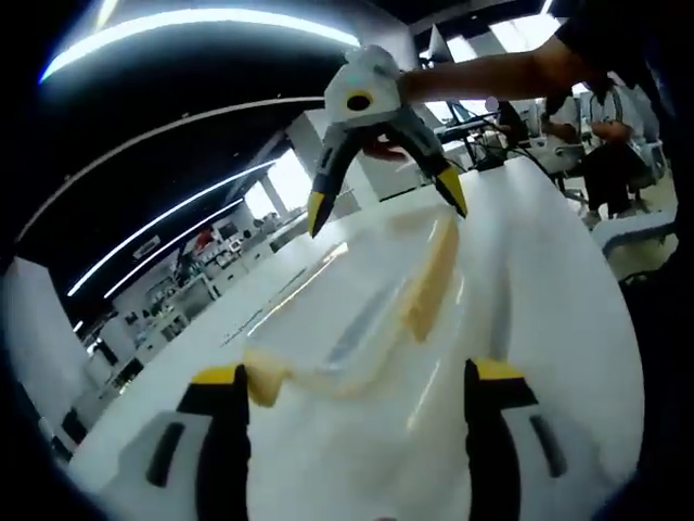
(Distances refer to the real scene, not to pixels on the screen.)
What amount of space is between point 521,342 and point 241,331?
1.557 ft

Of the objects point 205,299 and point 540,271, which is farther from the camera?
point 205,299

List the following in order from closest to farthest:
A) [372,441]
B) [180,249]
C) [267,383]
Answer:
[267,383] → [372,441] → [180,249]

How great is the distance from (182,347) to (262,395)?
72.9cm

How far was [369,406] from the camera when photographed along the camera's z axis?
0.147 metres

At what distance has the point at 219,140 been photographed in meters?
3.088

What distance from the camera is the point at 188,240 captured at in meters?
4.913

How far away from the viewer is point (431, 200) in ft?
1.798

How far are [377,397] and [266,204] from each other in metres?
6.471

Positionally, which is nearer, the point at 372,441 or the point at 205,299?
the point at 372,441

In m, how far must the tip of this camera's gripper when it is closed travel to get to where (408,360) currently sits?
0.074

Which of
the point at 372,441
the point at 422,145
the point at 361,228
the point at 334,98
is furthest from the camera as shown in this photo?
the point at 361,228

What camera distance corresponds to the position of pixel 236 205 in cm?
577.6

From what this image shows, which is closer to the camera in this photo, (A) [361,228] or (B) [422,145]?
(B) [422,145]

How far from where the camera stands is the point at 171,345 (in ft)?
2.219

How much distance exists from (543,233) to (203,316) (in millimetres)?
1095

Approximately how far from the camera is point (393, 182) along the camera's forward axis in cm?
486.9

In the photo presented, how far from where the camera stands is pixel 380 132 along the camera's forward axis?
23.4 cm

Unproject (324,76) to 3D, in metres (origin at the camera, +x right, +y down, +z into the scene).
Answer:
(-0.496, -3.303, 3.152)

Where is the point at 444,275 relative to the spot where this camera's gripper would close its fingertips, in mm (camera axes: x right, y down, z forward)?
(64, -40, 20)

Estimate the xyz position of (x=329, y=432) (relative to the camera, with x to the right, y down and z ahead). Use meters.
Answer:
(-0.018, 0.132, 0.138)

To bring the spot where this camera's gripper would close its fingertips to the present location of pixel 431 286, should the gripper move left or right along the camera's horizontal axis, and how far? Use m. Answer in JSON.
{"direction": "right", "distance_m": 0.048}

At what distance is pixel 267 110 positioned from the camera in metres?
3.227

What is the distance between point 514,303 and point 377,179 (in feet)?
17.075

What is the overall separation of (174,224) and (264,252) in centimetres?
406.4

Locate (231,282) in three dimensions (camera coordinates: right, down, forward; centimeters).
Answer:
(-130.6, 25.2, 223.0)

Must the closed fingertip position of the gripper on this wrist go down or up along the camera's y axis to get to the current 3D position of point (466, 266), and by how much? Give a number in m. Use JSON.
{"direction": "up", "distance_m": 0.042}
